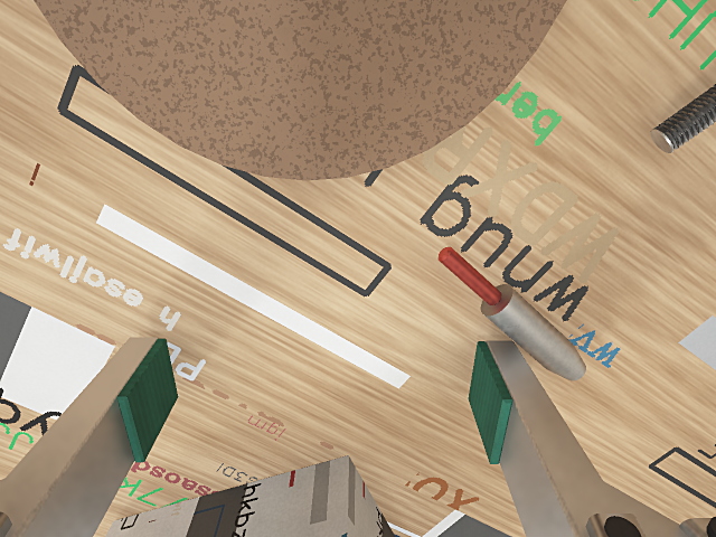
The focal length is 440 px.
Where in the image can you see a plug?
(519, 320)

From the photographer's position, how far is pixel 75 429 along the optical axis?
3.17 inches

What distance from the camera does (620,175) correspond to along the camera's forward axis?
93 mm

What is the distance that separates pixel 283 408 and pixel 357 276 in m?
0.046

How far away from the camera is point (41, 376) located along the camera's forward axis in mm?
117

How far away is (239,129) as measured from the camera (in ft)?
0.277

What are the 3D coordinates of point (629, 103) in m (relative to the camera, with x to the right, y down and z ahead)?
(0.053, -0.032, 0.086)

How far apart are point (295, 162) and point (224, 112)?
0.63 inches

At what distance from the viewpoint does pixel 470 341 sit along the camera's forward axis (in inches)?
4.41

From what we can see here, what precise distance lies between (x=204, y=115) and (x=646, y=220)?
3.78 inches

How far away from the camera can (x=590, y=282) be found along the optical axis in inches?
4.11

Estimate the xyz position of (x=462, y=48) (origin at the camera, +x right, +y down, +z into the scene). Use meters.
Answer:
(0.019, -0.039, 0.078)

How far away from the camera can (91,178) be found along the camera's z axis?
93 mm

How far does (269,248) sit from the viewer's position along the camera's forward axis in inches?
3.95
